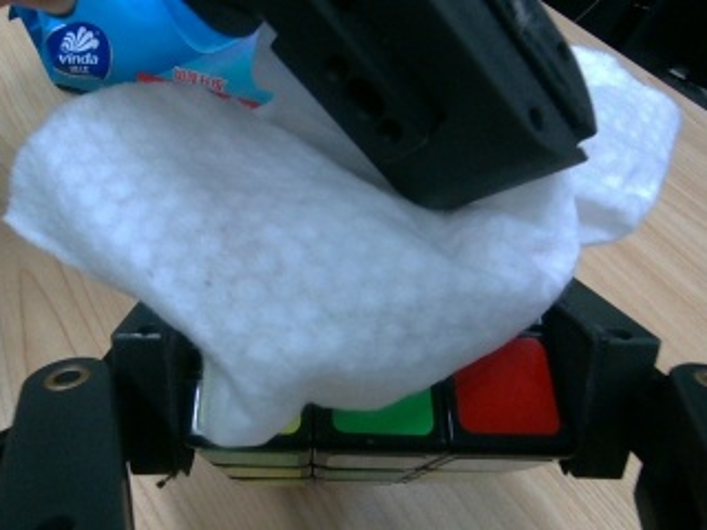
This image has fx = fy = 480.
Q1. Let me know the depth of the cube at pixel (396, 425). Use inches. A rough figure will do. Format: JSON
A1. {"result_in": 3}

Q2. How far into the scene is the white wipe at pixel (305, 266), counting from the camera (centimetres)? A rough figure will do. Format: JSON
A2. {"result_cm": 6}

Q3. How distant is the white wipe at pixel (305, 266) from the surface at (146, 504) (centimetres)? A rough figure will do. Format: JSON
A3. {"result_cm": 12}

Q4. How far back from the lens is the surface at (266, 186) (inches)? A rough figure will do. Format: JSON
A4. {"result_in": 3}

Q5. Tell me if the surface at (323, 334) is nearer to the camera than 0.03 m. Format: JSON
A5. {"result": false}

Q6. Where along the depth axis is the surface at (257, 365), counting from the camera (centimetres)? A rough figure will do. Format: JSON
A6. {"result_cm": 6}

